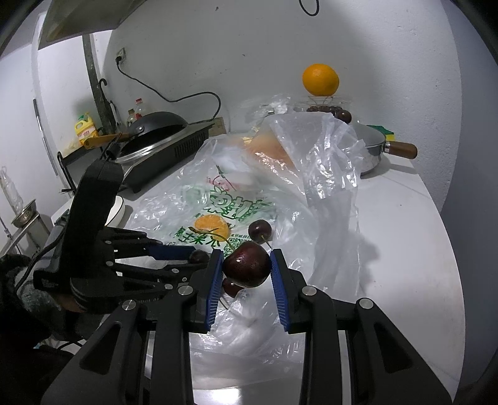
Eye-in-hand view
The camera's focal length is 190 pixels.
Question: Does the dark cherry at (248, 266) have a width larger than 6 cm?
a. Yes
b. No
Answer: b

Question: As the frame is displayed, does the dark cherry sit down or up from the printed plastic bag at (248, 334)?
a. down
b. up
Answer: b

